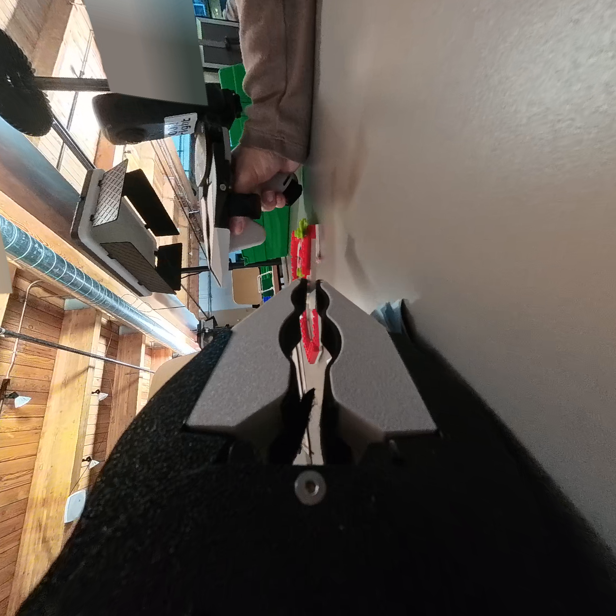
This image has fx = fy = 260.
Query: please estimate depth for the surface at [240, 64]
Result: 43.2 cm.
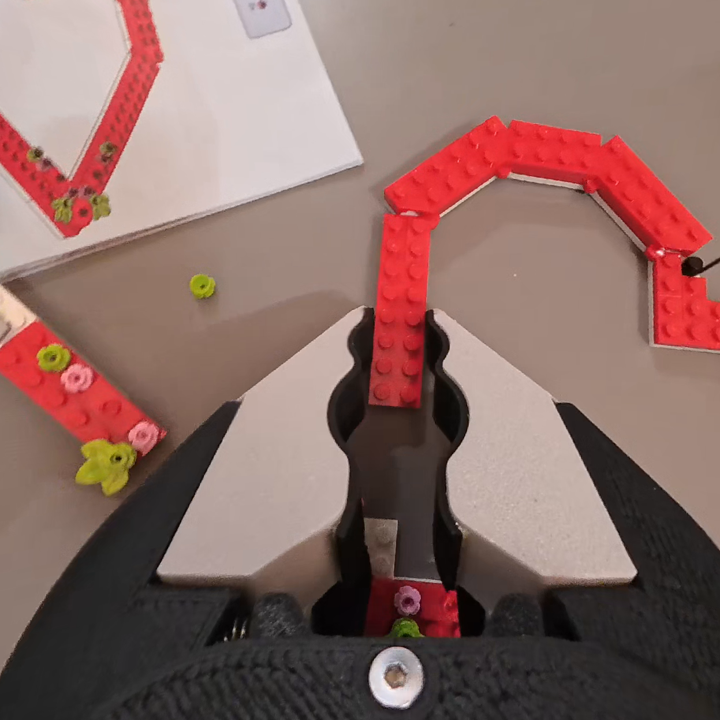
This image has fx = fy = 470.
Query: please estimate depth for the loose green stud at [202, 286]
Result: 15.8 cm.
